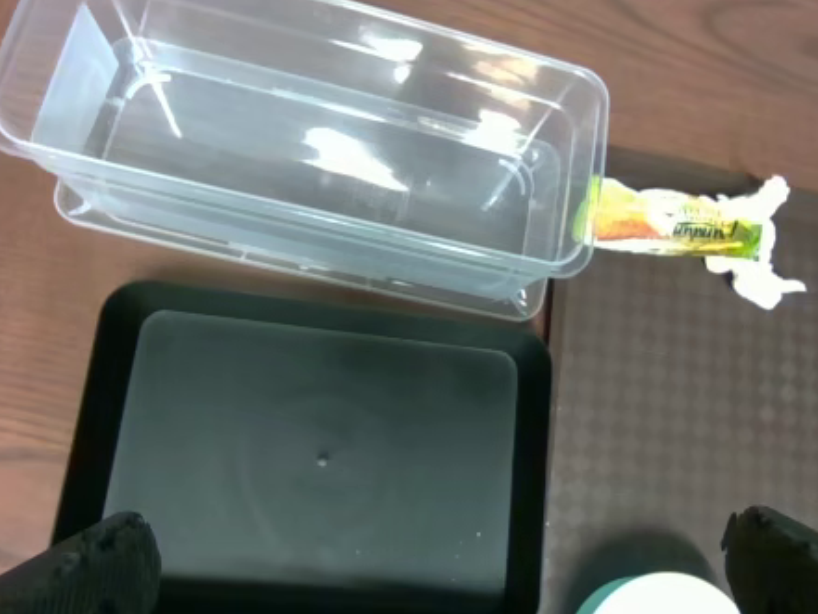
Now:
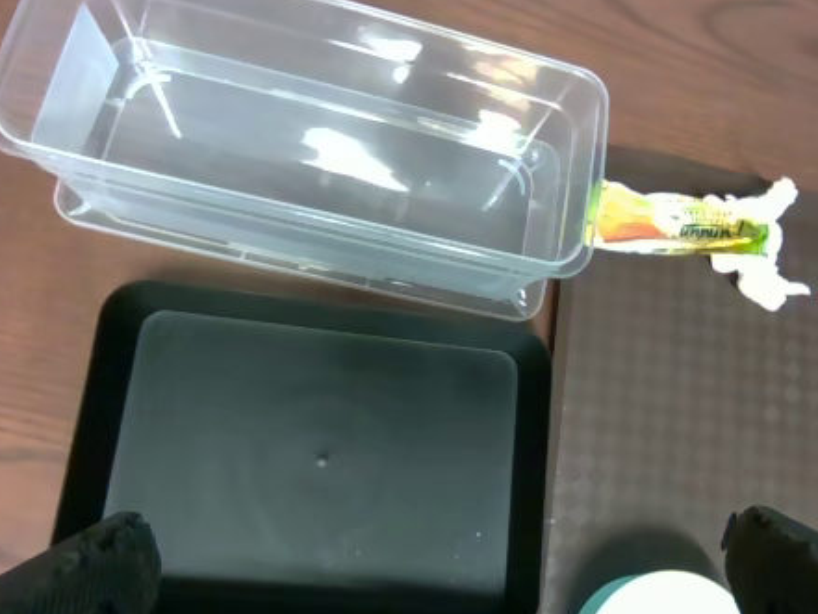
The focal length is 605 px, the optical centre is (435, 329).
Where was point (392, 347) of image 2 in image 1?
[392, 347]
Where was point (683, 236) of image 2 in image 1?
[676, 235]
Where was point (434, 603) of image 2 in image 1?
[434, 603]
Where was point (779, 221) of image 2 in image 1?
[773, 219]
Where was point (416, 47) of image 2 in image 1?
[417, 46]
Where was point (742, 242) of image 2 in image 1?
[735, 246]
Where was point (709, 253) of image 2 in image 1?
[703, 255]
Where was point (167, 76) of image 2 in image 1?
[168, 76]
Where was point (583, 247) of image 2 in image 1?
[583, 247]
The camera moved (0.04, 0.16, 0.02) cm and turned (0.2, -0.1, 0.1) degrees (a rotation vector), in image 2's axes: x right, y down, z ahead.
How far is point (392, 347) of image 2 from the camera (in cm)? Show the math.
Same point in image 1: (392, 347)
Lens distortion: small
With the camera's turn undone = (392, 347) rotated by (-0.2, 0.1, -0.1) degrees = (393, 349)
Parallax in y = 349 - 347 = 2 px, too small to triangulate
Estimated depth ~ 40.3 cm
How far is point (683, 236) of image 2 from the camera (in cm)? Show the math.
Same point in image 1: (676, 235)
Lens distortion: small
With the camera's turn undone = (676, 235) rotated by (-0.2, 0.1, -0.1) degrees = (677, 237)
Parallax in x = 677 - 683 = -6 px, too small to triangulate
Estimated depth ~ 43.7 cm
